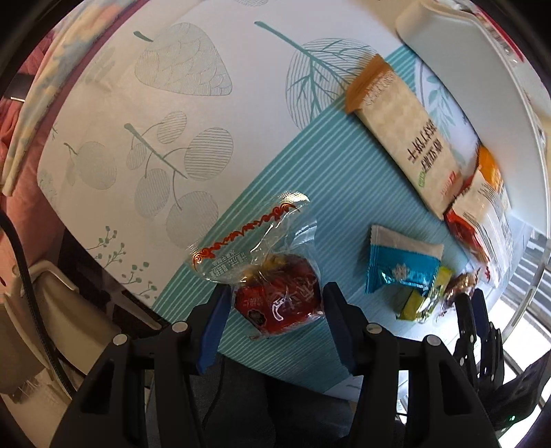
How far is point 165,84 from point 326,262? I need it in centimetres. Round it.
It comes to 18 centimetres.
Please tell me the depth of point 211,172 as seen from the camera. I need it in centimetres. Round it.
I'd estimate 13 centimetres.
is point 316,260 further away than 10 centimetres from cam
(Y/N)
Y
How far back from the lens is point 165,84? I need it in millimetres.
Looks like 106 millimetres.
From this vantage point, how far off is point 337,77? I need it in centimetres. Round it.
Roughly 11 centimetres from the viewpoint.
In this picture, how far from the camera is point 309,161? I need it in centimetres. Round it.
Approximately 13 centimetres.
